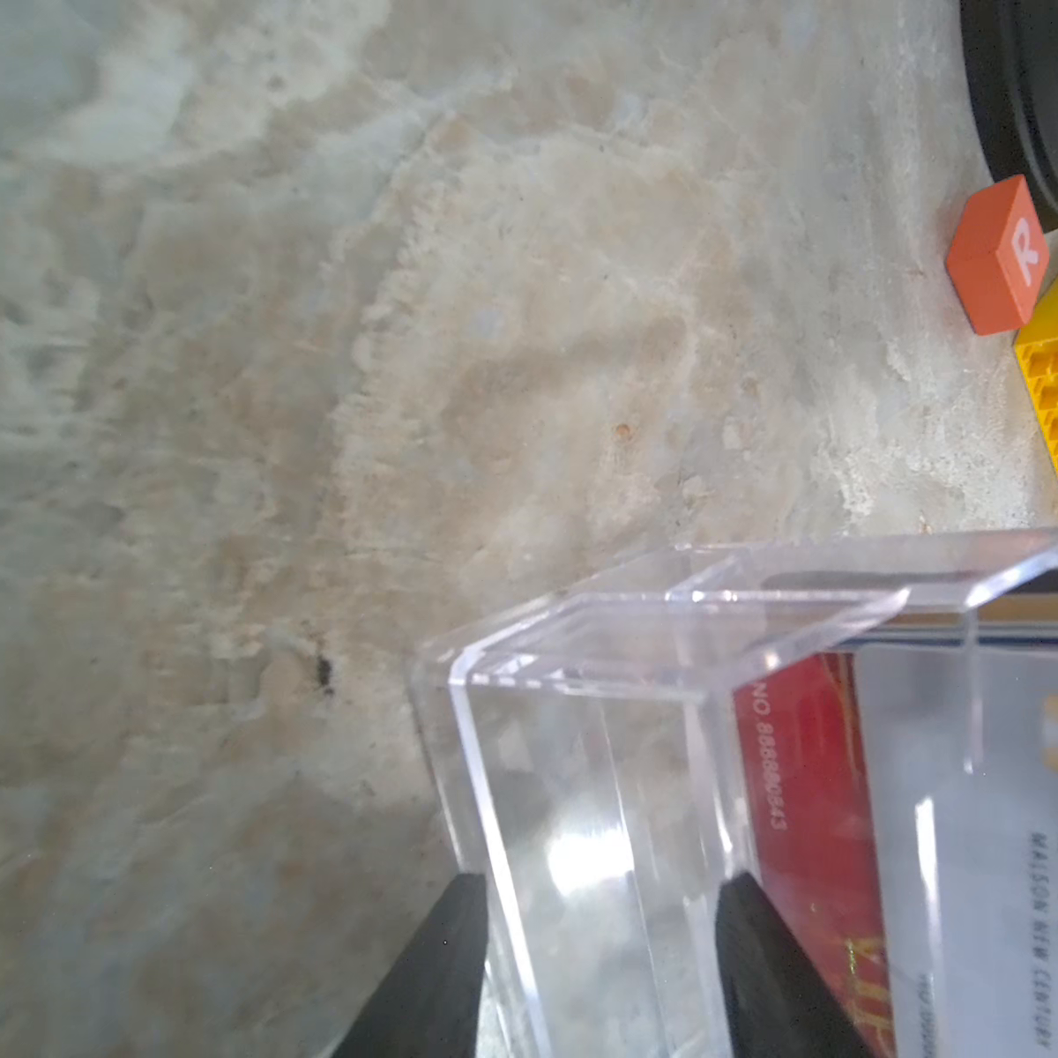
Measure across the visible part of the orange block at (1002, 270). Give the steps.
Actual size ≈ 4.4 cm
Edges: (975, 194), (1022, 326)
Apparent size = √((1022 - 975)² + (326 - 194)²) = 140 px
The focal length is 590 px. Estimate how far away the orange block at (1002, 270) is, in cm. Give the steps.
Depth = focal length × actual size / apparent size = 590 × 4.4 / 140 = 18.5 cm
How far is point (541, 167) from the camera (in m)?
0.102
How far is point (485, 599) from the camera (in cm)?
9.9
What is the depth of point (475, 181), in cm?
9.5
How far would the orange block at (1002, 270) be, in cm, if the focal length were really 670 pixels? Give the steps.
Depth = focal length × actual size / apparent size = 670 × 4.4 / 140 = 21.1 cm
